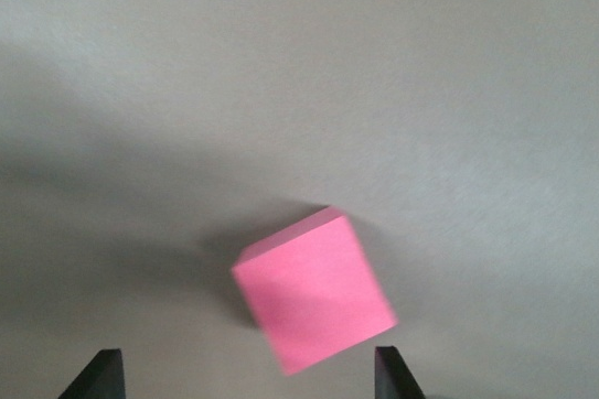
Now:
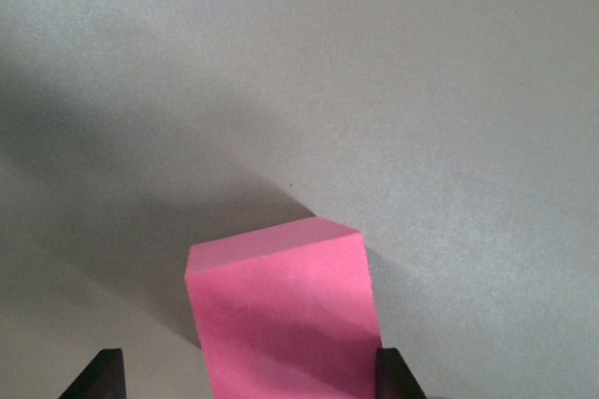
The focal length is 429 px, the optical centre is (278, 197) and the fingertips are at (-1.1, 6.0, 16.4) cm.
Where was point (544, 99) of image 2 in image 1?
[467, 58]
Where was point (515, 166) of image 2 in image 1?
[460, 115]
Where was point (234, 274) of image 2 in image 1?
[265, 261]
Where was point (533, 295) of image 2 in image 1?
[504, 207]
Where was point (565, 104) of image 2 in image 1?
[483, 57]
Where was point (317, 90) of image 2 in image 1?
[295, 104]
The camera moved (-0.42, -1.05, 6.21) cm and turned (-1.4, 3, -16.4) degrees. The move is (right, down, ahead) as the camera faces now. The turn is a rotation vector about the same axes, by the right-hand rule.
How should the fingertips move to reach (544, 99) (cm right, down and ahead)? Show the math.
Match in image 1: (467, 58)
Lens distortion: small
Without the rotation = (467, 58) rotated by (1.4, -3, 16.4) degrees = (474, 105)
Shift in x = 474 - 544 = -70 px
Pixels from centre = 474 - 278 = 196 px
Depth = (focal length * move right - pixels from centre * move ahead) / shift = (429 * (-0.42) - 196 * 6.21) / (-70) = (-180.18 - 1217.16) / (-70) = -1397.34 / (-70) = 20.0 cm
Right of the camera: about 12.6 cm
Down from the camera: about -4.6 cm
Offset = (right, down, depth) - fingertips = (12.6, -4.6, 20.0) - (-1.1, 6.0, 16.4) = (13.7, -10.6, 3.6) cm
Would the fingertips close on that exact spot? no
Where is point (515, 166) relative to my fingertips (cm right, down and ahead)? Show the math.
Match in image 1: (460, 115)
Lens distortion: small
Without the rotation = (460, 115) rotated by (1.4, -3, 16.4) degrees = (452, 157)
Shift in x = 452 - 515 = -63 px
Pixels from centre = 452 - 278 = 174 px
Depth = (focal length * move right - pixels from centre * move ahead) / shift = (429 * (-0.42) - 174 * 6.21) / (-63) = (-180.18 - 1080.54) / (-63) = -1260.72 / (-63) = 20.0 cm
Right of the camera: about 11.2 cm
Down from the camera: about -1.5 cm
Offset = (right, down, depth) - fingertips = (11.2, -1.5, 20.0) - (-1.1, 6.0, 16.4) = (12.3, -7.5, 3.6) cm
Would the fingertips close on that exact spot? no
